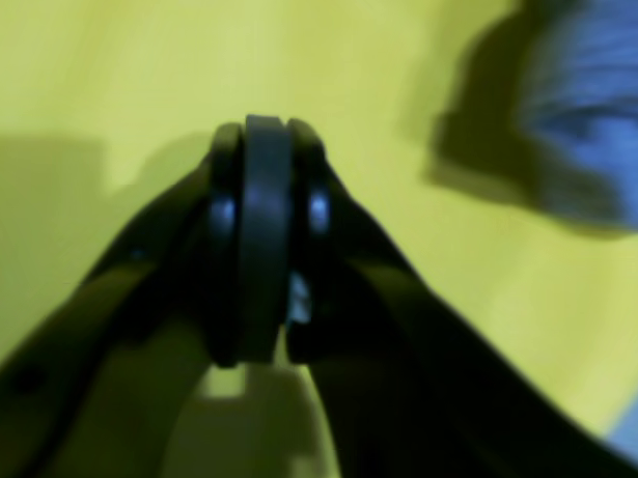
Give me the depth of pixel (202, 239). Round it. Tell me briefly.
Roughly 4in.
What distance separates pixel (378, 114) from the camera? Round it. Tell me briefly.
Looks like 6in.
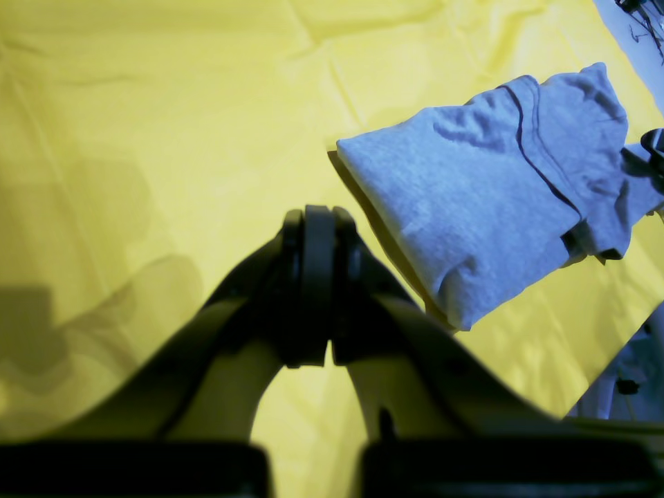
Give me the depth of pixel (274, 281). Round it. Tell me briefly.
Roughly 4in.
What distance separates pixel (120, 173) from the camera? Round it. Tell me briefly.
Looks like 8in.
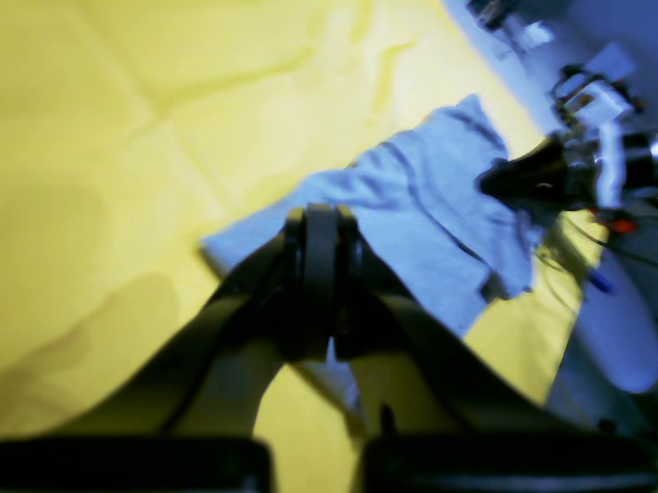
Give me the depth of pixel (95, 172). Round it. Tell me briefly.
Roughly 8in.
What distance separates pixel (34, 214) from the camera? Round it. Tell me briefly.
Looks like 7in.
